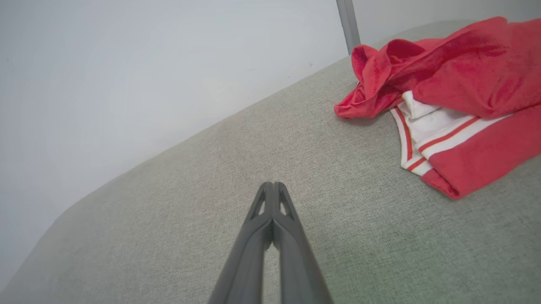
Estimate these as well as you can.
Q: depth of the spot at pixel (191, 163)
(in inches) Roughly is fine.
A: 13 in
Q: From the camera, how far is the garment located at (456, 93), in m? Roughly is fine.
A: 0.16 m
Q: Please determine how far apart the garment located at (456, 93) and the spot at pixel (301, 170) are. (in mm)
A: 146 mm
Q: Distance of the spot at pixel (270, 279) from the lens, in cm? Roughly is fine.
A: 16 cm
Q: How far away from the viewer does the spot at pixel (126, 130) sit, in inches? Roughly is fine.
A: 24 in
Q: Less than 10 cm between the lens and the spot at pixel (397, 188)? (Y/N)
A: N
